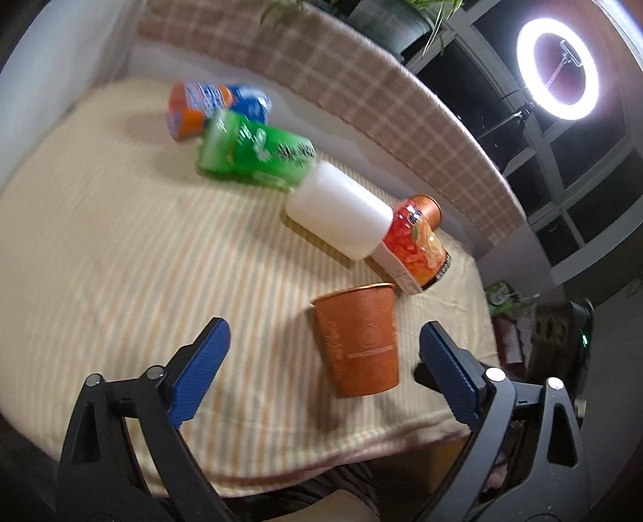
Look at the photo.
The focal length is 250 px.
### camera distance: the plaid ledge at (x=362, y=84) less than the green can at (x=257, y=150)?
no

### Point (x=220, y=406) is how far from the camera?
13.6 centimeters

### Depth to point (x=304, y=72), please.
28.4 centimeters

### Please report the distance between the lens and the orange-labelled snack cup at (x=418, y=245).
25.8 centimeters

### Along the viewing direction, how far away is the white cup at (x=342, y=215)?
23.2 centimeters

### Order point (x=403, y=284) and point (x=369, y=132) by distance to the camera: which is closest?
point (x=403, y=284)

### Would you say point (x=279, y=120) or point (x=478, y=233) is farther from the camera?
point (x=478, y=233)

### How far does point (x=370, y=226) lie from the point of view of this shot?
23.6 centimeters

